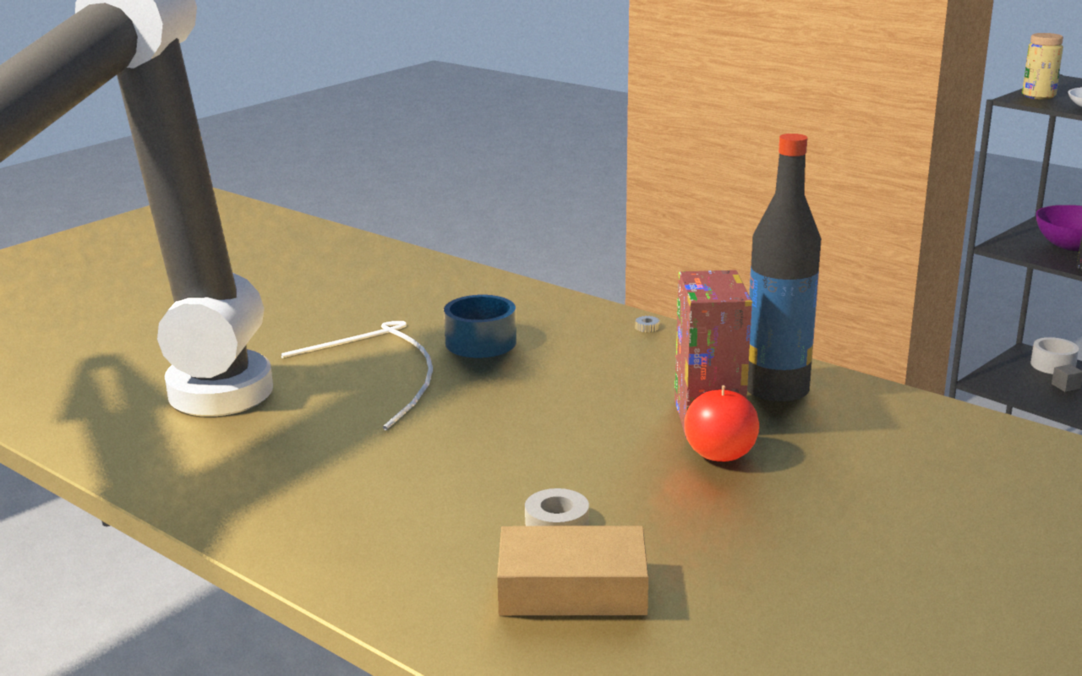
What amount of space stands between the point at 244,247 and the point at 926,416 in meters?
1.06

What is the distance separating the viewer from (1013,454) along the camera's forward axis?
53.74 inches

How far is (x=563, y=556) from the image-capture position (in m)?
1.13

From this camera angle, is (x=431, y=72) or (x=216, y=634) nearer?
(x=216, y=634)

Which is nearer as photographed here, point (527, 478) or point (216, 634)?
point (527, 478)

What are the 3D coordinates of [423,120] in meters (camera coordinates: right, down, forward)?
(-0.571, -1.062, 6.305)

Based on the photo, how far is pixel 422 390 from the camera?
4.963ft

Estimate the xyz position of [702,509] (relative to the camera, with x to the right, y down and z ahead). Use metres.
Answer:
(0.159, 0.169, 1.272)

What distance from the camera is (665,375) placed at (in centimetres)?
155.2

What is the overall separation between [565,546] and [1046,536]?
1.515 feet

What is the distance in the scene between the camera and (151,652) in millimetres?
2535

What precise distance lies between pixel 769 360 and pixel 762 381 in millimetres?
29

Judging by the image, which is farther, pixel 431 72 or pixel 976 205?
pixel 431 72

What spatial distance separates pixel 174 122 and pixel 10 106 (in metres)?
0.20

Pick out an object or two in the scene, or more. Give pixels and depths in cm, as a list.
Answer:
- box (711, 335): 136.0 cm
- gear (647, 324): 166.9 cm

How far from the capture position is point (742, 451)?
1335 millimetres

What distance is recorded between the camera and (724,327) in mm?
1356

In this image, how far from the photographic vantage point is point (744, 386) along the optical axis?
1385mm
